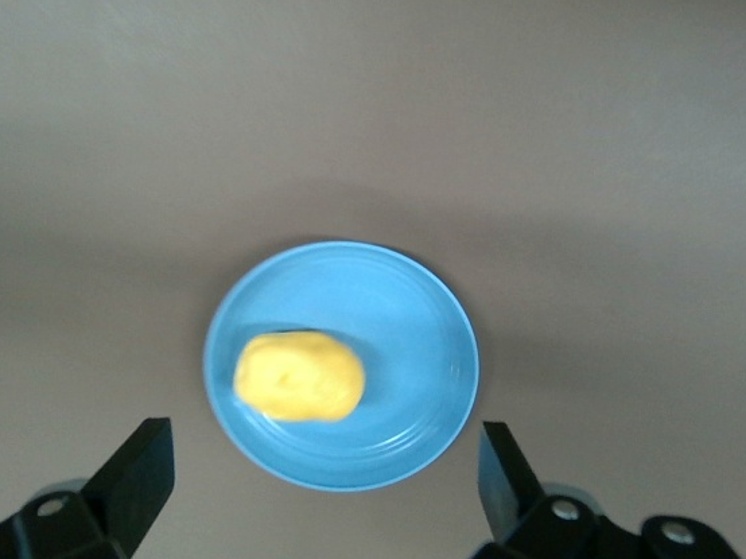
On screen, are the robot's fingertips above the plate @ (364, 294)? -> No.
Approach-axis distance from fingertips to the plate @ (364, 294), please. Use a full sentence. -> The forward distance from the fingertips along the gripper's pointing direction to the plate is 23.5 cm.
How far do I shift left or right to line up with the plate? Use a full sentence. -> For the fingers to line up with the plate, the hand should shift 1.2 cm to the right.
